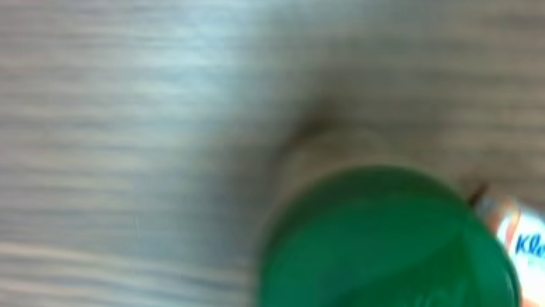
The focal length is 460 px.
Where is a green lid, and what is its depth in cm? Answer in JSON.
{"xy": [390, 296], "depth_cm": 10.5}
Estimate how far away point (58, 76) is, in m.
0.17
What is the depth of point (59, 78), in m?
0.17
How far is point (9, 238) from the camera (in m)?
0.18
